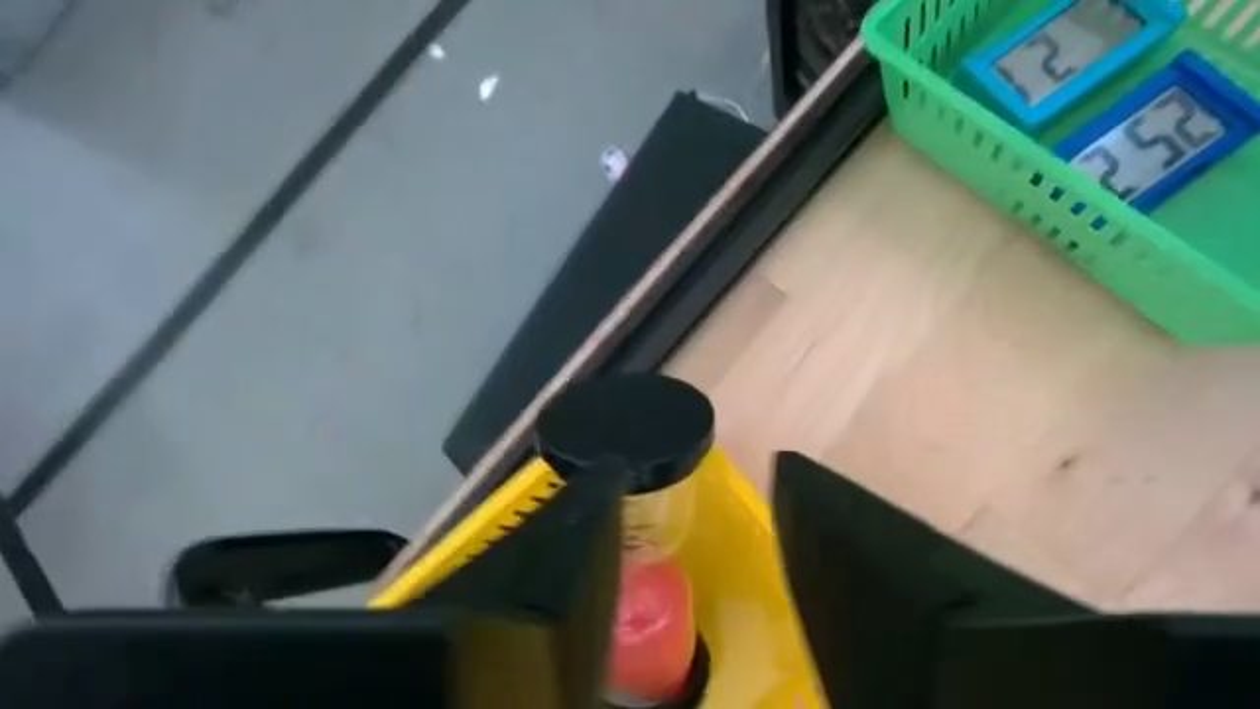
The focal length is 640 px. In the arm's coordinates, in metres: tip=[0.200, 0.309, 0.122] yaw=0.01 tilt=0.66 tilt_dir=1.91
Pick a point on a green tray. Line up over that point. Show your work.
Green tray: at (1174, 258)
Going straight down, the gripper lands at: (742, 500)
Gap right in the image ~ 0.117 m
Gap up in the image ~ 0.059 m
Image right, in the arm's axes = (cos(yaw), sin(yaw)) = (cos(0.01), sin(0.01)) = (1.000, 0.010)
Image up, in the arm's axes = (-sin(yaw), cos(yaw)) = (-0.010, 1.000)
Move = gap right * image right + gap up * image up = 0.117 * (1.000, 0.010) + 0.059 * (-0.010, 1.000) = (0.116, 0.060) m
Target = tip + move = (0.200, 0.309) + (0.116, 0.060) = (0.316, 0.369) m
Distance to move = sqrt(0.116**2 + 0.060**2) = 0.131 m
Lined up to begin with (within 0.02 m)? 0.131 >= 0.02, so no
